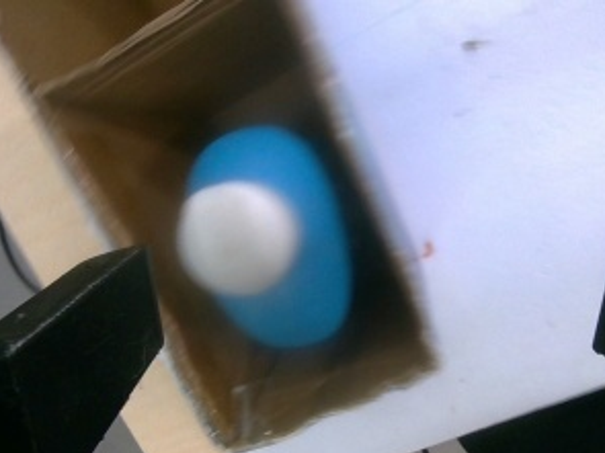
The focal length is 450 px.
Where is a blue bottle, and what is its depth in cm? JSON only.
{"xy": [298, 267], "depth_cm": 13.6}
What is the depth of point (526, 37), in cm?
28.0
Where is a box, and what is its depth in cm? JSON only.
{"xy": [247, 400], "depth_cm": 19.1}
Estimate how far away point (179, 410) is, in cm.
37.7
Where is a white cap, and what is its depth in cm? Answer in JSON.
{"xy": [236, 238], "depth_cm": 12.2}
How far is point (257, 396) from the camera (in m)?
0.193
